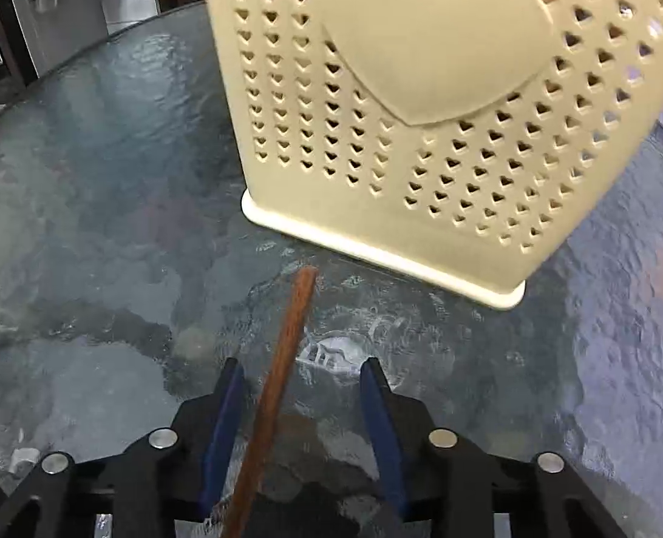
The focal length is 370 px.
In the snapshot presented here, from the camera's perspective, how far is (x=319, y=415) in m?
0.124

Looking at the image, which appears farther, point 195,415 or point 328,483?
point 328,483

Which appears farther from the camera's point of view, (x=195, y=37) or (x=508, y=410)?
(x=195, y=37)

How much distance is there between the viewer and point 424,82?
8.6cm

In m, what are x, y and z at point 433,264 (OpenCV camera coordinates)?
(0.041, -0.002, 0.149)

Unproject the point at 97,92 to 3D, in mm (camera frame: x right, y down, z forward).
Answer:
(-190, -148, 240)

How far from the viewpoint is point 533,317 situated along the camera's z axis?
0.151 m

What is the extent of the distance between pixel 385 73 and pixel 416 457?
0.094 m

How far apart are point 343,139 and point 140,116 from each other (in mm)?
181

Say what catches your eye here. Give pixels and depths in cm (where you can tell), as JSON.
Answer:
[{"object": "wooden chopstick", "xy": [267, 420], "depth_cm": 12.1}, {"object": "cream utensil holder", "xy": [422, 80], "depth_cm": 8.6}, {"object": "glass table", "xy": [57, 244]}]

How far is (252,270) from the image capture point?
15.5cm

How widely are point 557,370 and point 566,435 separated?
0.097 feet

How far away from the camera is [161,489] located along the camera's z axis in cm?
6.1

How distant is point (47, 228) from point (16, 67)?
67.0 cm

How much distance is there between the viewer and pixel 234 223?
16.8 centimetres

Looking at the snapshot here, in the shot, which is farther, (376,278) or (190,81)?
(190,81)

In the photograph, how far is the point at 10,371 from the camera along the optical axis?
117mm

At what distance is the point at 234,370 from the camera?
4.28 inches
